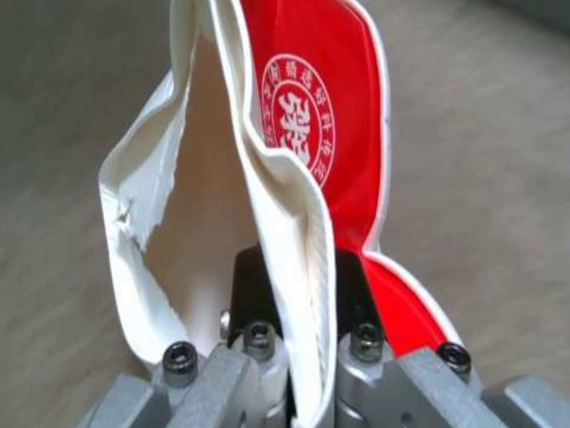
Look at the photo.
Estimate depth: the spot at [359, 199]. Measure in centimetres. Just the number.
16.2

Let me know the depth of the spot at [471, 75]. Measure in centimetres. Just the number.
36.2

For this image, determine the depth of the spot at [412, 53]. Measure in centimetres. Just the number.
35.4

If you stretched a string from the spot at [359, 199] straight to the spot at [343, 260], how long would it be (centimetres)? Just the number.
4.6

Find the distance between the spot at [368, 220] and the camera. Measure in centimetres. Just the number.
16.4

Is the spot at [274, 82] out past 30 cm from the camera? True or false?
false

